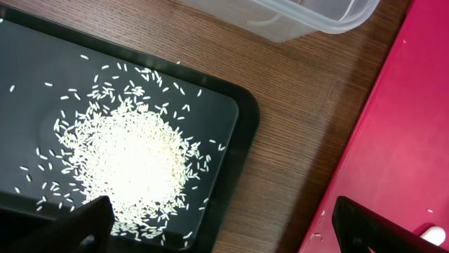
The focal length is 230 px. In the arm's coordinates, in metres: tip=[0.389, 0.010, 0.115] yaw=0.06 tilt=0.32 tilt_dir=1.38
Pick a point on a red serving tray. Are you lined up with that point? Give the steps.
Red serving tray: pixel (391, 174)
Where the gripper would land: (213, 143)
Gap right in the image ≈ 0.191 m
Gap up in the image ≈ -0.036 m
Image right, in the arm's axes = (cos(yaw), sin(yaw)) = (cos(0.06), sin(0.06)) = (0.998, 0.060)
Image up, in the arm's axes = (-sin(yaw), cos(yaw)) = (-0.060, 0.998)
Move = gap right × image right + gap up × image up = 0.191 × (0.998, 0.060) + (-0.036) × (-0.060, 0.998) = (0.193, -0.024) m
New position = tip + move = (0.389, 0.010) + (0.193, -0.024) = (0.582, -0.014) m
Length of the move = √(0.193² + (-0.024)²) = 0.194 m
Lined up (within 0.02 m)? 0.194 ≥ 0.02, so no
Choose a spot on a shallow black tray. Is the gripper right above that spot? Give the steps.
Shallow black tray: pixel (243, 114)
Where the gripper would land: (213, 143)
Gap right in the image ≈ 0.028 m
Gap up in the image ≈ 0.027 m
Image right, in the arm's axes = (cos(yaw), sin(yaw)) = (cos(0.06), sin(0.06)) = (0.998, 0.060)
Image up, in the arm's axes = (-sin(yaw), cos(yaw)) = (-0.060, 0.998)
Move = gap right × image right + gap up × image up = 0.028 × (0.998, 0.060) + 0.027 × (-0.060, 0.998) = (0.026, 0.029) m
New position = tip + move = (0.389, 0.010) + (0.026, 0.029) = (0.415, 0.039) m
Length of the move = √(0.026² + 0.029²) = 0.039 m
Lined up (within 0.02 m)? 0.039 ≥ 0.02, so no
